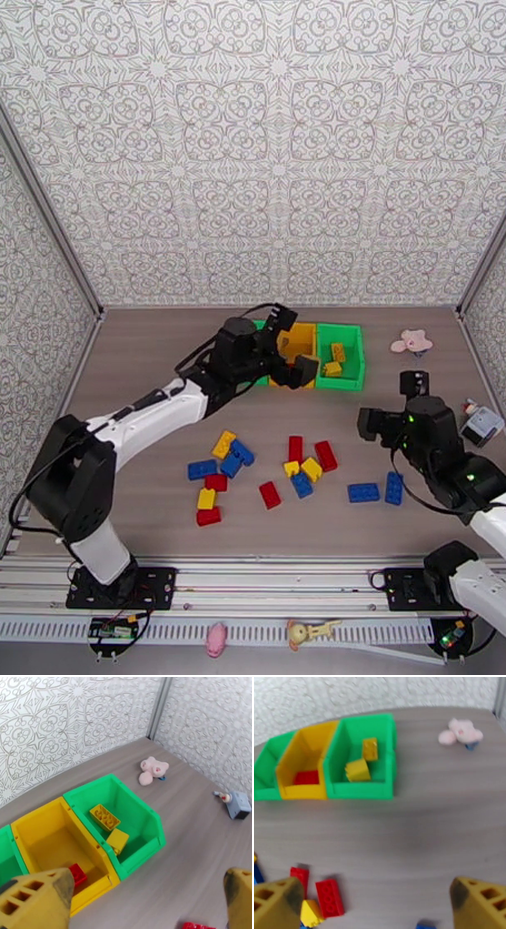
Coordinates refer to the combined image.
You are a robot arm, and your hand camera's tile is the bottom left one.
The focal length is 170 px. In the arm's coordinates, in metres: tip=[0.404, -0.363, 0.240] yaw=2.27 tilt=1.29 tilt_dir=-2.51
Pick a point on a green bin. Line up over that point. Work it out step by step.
Green bin: at (138, 813)
Spot straight below the gripper: (116, 915)
Offset right in the picture ≈ 0.022 m
Offset up in the picture ≈ 0.192 m
Picture right, in the arm's axes = (cos(yaw), sin(yaw)) = (cos(2.27), sin(2.27)) = (-0.644, 0.765)
Picture up, in the arm's axes = (-sin(yaw), cos(yaw)) = (-0.765, -0.644)
Move = offset right × picture right + offset up × picture up = 0.022 × (-0.644, 0.765) + 0.192 × (-0.765, -0.644) = (-0.161, -0.107) m
Target = tip + move = (0.404, -0.363) + (-0.161, -0.107) = (0.243, -0.470) m
Length of the move = √((-0.161)² + (-0.107)²) = 0.193 m
Lined up before moving (within 0.02 m)? 0.193 ≥ 0.02, so no
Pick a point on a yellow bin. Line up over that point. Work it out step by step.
Yellow bin: at (45, 826)
Spot straight below the gripper: (116, 915)
Offset right in the picture ≈ -0.158 m
Offset up in the picture ≈ 0.139 m
Picture right, in the arm's axes = (cos(yaw), sin(yaw)) = (cos(2.27), sin(2.27)) = (-0.644, 0.765)
Picture up, in the arm's axes = (-sin(yaw), cos(yaw)) = (-0.765, -0.644)
Move = offset right × picture right + offset up × picture up = -0.158 × (-0.644, 0.765) + 0.139 × (-0.765, -0.644) = (-0.005, -0.210) m
Target = tip + move = (0.404, -0.363) + (-0.005, -0.210) = (0.399, -0.573) m
Length of the move = √((-0.005)² + (-0.210)²) = 0.210 m
Lined up before moving (within 0.02 m)? 0.210 ≥ 0.02, so no
